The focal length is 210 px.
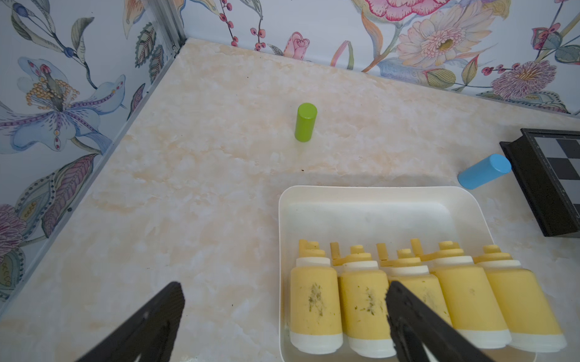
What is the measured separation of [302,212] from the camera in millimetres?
305

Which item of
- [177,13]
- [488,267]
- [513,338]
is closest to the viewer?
[513,338]

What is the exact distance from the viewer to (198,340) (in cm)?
23.7

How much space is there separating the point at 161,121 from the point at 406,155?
42.6cm

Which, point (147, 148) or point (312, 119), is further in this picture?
point (147, 148)

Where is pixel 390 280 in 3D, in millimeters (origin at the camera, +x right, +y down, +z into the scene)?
(97, 90, 206)

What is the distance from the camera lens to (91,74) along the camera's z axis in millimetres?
324

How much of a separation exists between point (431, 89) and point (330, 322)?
0.460 meters

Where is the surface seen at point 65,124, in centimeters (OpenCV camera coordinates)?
(-33.9, -8.0, 30.4)

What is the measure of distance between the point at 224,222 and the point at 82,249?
0.591ft

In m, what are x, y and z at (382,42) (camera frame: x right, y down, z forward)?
(0.180, -0.256, 0.407)

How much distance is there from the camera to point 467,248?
29.6cm

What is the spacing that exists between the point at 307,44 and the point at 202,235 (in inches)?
16.02

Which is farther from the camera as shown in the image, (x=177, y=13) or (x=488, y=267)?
(x=177, y=13)

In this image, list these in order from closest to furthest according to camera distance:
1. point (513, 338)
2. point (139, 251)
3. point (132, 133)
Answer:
point (513, 338)
point (139, 251)
point (132, 133)

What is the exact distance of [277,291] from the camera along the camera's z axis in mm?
263

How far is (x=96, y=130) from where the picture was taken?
0.352m

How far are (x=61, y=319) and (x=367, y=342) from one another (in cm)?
33.2

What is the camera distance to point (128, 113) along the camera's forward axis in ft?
1.334

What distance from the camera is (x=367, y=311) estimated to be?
0.182 m

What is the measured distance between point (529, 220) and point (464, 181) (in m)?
0.102

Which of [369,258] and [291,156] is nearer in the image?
[369,258]

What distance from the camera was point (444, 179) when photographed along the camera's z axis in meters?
0.348
